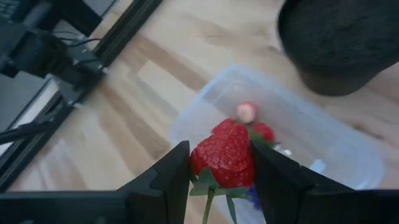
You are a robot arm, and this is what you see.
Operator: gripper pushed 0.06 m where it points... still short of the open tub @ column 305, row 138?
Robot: yes
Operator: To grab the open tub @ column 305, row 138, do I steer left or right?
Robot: Confirmed: right.
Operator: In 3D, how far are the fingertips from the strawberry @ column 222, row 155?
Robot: Approximately 1.9 cm.
